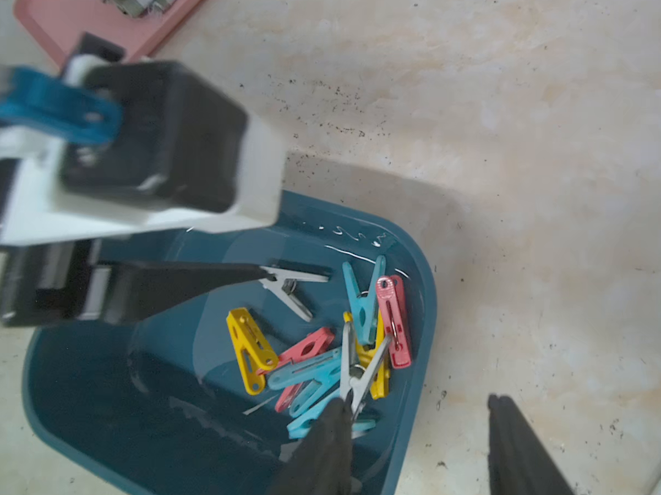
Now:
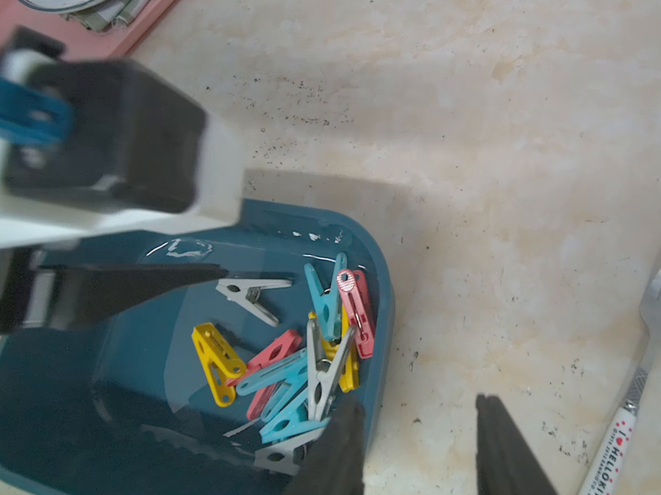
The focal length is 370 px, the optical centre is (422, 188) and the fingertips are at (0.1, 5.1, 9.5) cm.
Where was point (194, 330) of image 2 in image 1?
[229, 314]
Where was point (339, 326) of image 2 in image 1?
[375, 332]
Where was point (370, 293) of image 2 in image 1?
[407, 304]
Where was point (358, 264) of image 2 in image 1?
[397, 269]
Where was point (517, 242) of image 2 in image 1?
[559, 284]
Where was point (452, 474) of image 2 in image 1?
out of view
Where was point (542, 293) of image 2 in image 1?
[583, 343]
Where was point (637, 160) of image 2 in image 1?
out of view
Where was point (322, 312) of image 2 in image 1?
[358, 315]
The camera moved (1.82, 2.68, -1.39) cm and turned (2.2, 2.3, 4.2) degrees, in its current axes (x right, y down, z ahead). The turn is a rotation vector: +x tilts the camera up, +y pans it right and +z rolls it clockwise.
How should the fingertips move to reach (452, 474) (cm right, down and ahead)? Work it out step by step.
In image 1: out of view, so can't triangulate
Estimated depth ≈ 22.0 cm
Right of the camera ≈ 1.8 cm
Down from the camera ≈ 15.9 cm
From the fingertips = (right, down, depth) − fingertips = (1.8, 15.9, 22.0) − (0.1, 5.1, 9.5) = (1.7, 10.8, 12.5) cm
Between the fingers? no
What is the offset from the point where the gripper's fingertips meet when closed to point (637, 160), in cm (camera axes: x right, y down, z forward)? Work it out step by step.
In image 1: out of view, so can't triangulate
Estimated depth ≈ 26.2 cm
Right of the camera = (x − centre x) × depth ÷ focal length = (637 − 422) × 26.2 ÷ 370 = 15.2 cm
Down from the camera = (y − centre y) × depth ÷ focal length = (160 − 188) × 26.2 ÷ 370 = -2.0 cm
From the fingertips = (right, down, depth) − fingertips = (15.2, -2.0, 26.2) − (0.1, 5.1, 9.5) = (15.1, -7.1, 16.7) cm
Between the fingers? no
